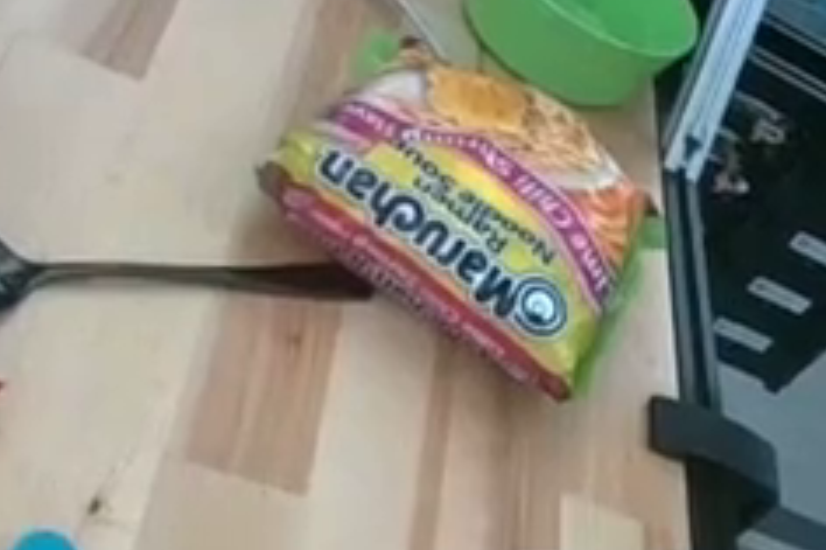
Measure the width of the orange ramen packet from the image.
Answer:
That'd be about 11.7 cm.
